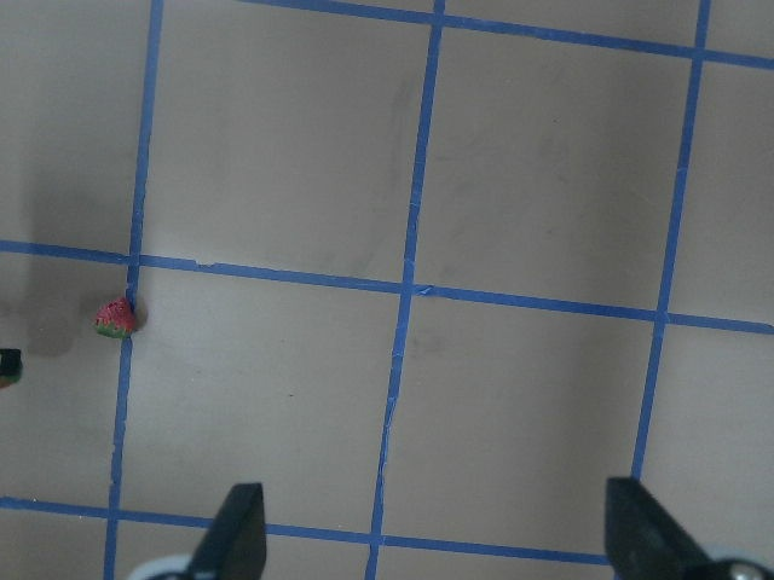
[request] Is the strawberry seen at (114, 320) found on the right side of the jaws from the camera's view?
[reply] No.
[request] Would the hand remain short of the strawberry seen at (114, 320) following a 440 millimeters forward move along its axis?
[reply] No.
